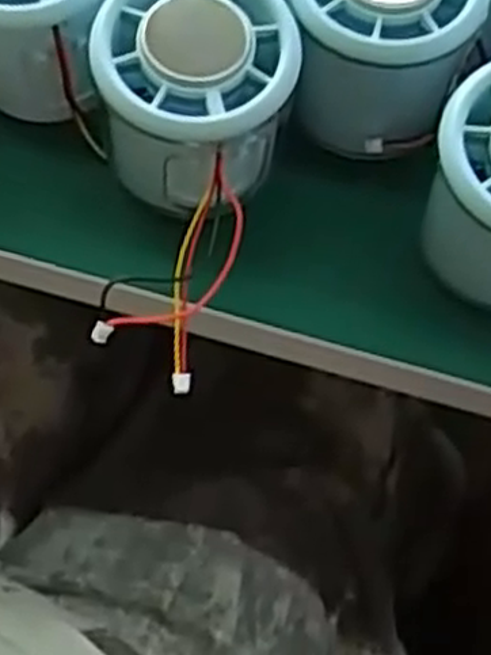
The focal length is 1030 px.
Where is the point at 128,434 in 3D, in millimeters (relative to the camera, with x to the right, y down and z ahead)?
(-58, 53, 508)

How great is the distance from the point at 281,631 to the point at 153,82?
26.0 centimetres

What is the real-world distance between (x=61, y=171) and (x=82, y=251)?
37 mm

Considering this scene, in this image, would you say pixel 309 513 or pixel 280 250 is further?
pixel 309 513

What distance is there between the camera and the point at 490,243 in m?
0.296

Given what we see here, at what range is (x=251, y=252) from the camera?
319 millimetres

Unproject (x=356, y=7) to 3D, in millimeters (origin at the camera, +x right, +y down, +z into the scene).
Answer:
(31, -89, 285)

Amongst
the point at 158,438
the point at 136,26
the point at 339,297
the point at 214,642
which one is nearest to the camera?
the point at 136,26

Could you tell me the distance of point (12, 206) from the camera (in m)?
0.324

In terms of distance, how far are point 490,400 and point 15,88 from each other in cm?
17.4

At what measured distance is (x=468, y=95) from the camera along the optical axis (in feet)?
0.895

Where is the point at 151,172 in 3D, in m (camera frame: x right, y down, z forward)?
(-0.027, -0.044, 0.290)

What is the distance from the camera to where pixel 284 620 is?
0.443 m

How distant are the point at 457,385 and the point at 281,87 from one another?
0.101 metres

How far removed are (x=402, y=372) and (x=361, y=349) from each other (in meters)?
0.015

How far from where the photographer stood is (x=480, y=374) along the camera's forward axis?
30.1 cm

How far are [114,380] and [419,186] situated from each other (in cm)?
24.1

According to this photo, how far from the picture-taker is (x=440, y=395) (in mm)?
313

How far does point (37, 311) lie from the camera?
51.2 cm

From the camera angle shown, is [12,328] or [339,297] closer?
[339,297]

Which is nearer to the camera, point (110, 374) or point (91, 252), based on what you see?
point (91, 252)

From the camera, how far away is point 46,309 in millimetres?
512

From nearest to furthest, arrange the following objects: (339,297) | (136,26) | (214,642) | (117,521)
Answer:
(136,26) < (339,297) < (214,642) < (117,521)
